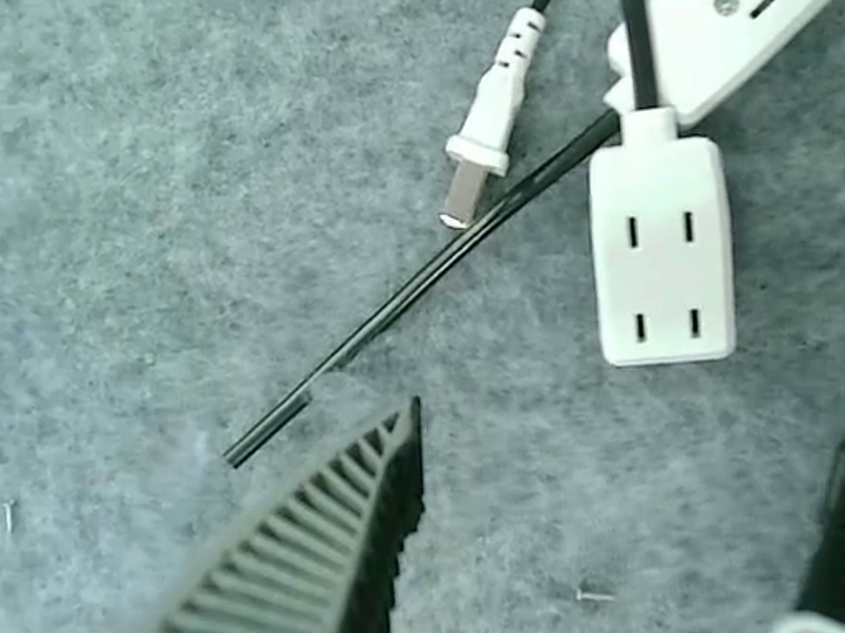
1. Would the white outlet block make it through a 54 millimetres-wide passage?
Yes
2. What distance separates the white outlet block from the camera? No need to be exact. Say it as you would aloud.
One hundred sixty-two millimetres
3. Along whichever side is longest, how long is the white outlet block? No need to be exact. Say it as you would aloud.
Fifty-five millimetres
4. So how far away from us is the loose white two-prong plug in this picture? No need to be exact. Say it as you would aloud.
One hundred seventy-five millimetres
